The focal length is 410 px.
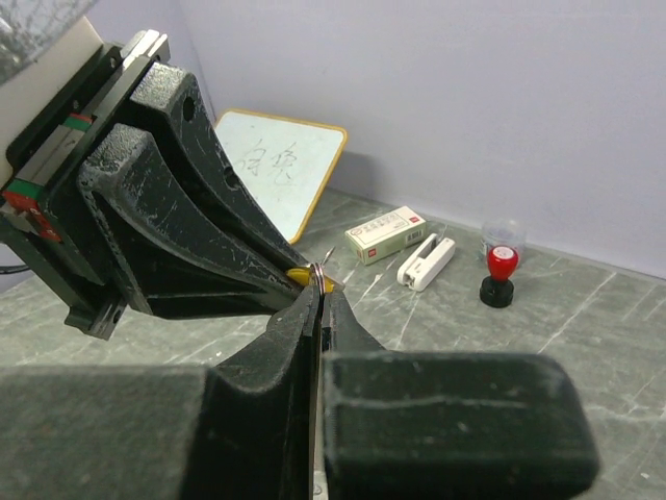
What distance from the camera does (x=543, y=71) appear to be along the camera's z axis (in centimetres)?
49.8

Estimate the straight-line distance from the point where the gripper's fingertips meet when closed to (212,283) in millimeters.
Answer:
56

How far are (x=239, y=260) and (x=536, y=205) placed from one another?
0.56 meters

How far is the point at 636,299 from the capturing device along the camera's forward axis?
50.7 centimetres

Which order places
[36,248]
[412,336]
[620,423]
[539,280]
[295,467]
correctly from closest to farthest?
[295,467] < [36,248] < [620,423] < [412,336] < [539,280]

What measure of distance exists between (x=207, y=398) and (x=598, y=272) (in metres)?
0.63

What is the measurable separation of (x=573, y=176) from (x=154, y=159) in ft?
1.87

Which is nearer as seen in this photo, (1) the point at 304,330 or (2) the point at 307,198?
(1) the point at 304,330

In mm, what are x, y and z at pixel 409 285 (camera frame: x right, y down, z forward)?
(94, 53, 559)

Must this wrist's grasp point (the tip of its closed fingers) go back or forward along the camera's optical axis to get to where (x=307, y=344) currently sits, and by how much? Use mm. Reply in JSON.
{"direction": "back", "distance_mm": 55}

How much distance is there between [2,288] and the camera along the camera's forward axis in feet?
2.13

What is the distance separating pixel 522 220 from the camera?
62.5 cm

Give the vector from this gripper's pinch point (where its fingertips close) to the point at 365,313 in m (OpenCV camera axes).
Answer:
(0.036, 0.069, 0.384)

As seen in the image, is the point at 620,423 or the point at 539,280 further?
the point at 539,280

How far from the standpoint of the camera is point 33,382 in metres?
0.03

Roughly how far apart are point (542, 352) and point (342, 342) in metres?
0.44

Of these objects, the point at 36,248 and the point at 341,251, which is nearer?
the point at 36,248

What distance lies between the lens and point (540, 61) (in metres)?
0.49

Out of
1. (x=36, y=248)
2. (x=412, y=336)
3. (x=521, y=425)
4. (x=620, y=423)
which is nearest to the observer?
(x=521, y=425)

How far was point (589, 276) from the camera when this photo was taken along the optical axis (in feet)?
1.79

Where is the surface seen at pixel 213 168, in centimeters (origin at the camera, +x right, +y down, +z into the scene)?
(-4.5, -2.8, 14.5)

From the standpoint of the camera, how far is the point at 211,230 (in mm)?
147

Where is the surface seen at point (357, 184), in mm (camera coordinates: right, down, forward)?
(32, -119, 784)

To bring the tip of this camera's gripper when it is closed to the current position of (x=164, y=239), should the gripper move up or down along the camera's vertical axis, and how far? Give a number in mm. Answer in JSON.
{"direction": "up", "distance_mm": 19}

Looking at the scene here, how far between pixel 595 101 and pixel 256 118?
1.774ft

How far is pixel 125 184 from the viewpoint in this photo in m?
0.11

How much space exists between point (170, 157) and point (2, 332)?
0.63 m
